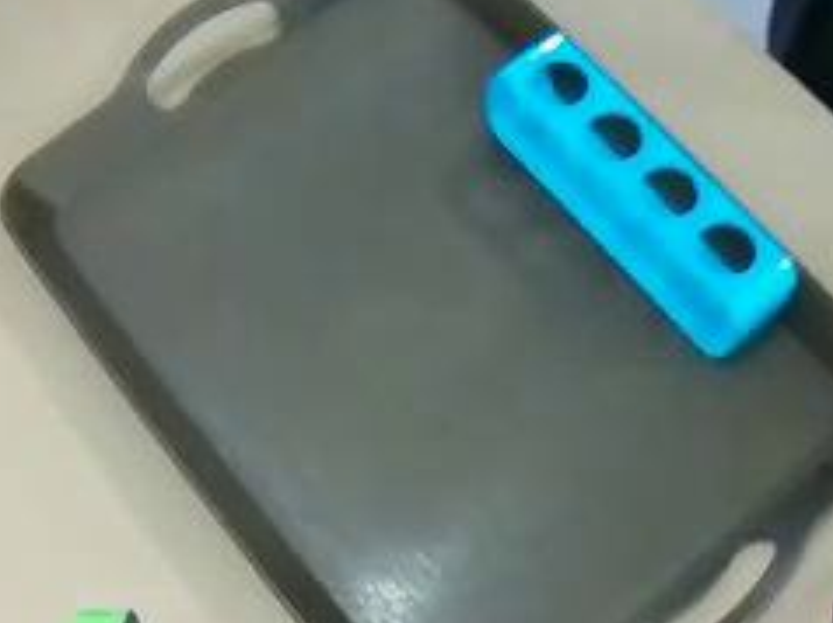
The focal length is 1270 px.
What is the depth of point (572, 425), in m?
0.593
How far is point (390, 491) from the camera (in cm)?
58.2
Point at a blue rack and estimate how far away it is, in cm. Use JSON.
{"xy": [635, 201], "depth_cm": 57.7}
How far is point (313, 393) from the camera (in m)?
0.603
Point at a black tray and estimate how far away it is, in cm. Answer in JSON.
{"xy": [369, 460], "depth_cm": 58.8}
